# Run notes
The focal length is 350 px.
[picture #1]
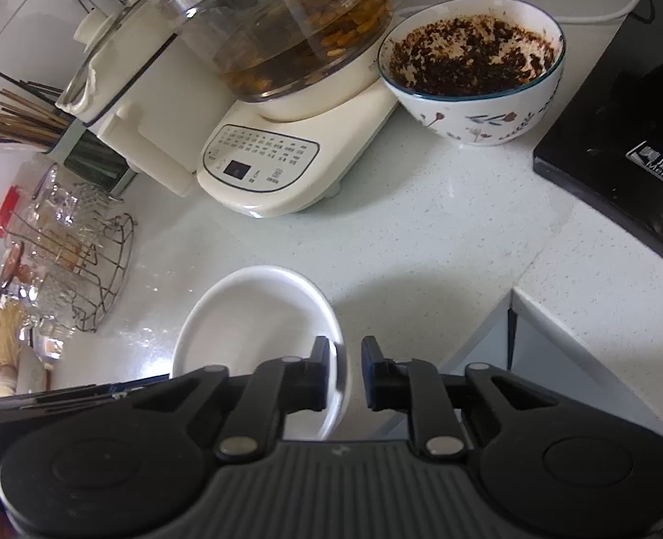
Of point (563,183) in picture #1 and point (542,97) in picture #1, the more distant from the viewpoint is point (563,183) in picture #1.
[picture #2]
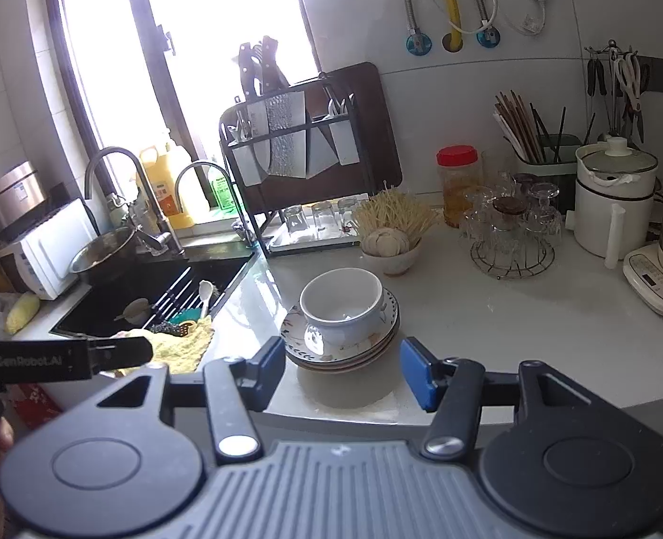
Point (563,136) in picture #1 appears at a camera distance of 17.2 centimetres.
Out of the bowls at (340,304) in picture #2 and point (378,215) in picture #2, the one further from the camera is point (378,215) in picture #2.
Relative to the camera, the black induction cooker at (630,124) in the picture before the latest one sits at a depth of 15.0 centimetres.
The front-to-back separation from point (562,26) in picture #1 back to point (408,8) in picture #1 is 9.3 centimetres.
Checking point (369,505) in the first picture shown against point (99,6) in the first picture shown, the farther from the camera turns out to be point (99,6) in the first picture shown.
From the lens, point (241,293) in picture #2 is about 76.1 centimetres away.
